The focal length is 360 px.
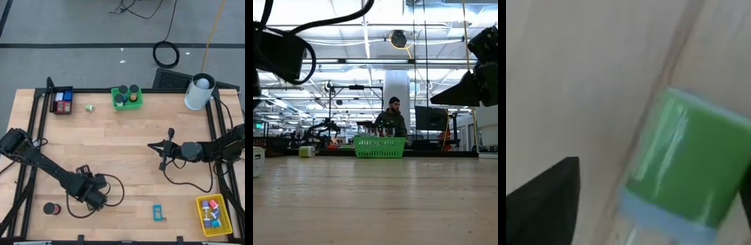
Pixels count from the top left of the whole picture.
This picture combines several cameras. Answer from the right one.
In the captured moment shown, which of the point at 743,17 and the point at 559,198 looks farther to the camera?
the point at 743,17

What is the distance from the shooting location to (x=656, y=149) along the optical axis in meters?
0.09

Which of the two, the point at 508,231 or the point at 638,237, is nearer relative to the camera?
the point at 508,231

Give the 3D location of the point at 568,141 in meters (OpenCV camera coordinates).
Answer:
(-0.021, 0.006, 0.122)

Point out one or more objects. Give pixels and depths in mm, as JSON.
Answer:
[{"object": "green charger plug", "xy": [691, 174], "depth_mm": 90}]

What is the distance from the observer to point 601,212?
125mm

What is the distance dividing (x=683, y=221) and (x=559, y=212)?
3.1 cm

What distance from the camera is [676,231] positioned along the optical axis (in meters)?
0.09

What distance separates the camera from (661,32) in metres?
0.11

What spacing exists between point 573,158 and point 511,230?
1.68 inches

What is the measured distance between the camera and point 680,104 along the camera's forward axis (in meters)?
0.09

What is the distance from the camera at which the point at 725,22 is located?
10.9cm

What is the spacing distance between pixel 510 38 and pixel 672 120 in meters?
0.07

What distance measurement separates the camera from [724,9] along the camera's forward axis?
10.8 cm

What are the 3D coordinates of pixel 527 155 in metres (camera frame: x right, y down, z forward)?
(-0.036, 0.012, 0.125)

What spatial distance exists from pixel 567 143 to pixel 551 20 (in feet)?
0.14

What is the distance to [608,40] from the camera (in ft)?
0.38
